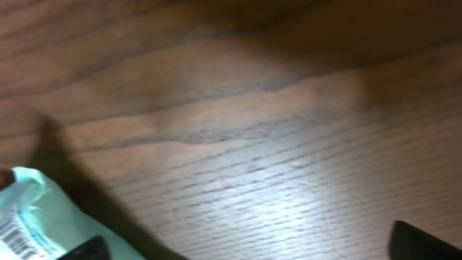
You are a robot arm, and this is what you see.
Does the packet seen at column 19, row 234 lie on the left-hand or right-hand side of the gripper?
left
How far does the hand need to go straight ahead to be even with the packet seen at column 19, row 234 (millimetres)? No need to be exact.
22
